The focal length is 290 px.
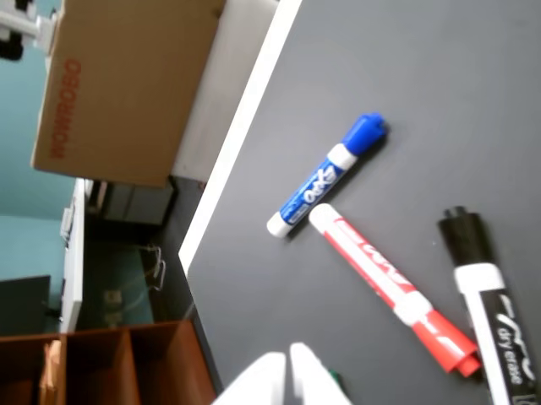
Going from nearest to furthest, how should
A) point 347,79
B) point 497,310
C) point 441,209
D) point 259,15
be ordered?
point 497,310, point 441,209, point 347,79, point 259,15

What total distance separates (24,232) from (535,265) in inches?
138.34

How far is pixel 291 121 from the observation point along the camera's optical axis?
0.896 ft

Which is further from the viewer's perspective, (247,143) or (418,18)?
(247,143)

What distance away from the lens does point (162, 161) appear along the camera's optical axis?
2.146ft

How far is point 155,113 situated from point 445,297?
0.594m

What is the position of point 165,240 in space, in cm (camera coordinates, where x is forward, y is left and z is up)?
(282.9, 99.8, -31.7)

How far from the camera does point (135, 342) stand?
203.0 cm

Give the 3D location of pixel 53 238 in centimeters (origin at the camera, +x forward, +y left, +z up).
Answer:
(279.0, 204.7, -29.7)

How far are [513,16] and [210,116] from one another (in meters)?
0.574

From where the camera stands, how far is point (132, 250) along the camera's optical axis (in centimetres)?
319.1

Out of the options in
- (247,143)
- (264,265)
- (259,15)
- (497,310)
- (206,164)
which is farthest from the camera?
(206,164)

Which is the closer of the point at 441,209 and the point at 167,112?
the point at 441,209

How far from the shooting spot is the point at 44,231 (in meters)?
2.820

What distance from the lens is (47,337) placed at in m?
1.595

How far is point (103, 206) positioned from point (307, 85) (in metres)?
2.737

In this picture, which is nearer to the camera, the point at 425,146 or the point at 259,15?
the point at 425,146

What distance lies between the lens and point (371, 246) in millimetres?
176

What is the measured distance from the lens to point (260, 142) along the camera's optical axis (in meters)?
0.313

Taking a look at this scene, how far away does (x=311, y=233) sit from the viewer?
0.230 meters

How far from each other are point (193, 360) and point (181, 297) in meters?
0.554

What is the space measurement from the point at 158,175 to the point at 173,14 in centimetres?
32.0

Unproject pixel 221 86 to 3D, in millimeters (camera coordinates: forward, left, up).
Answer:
(616, 100, 254)
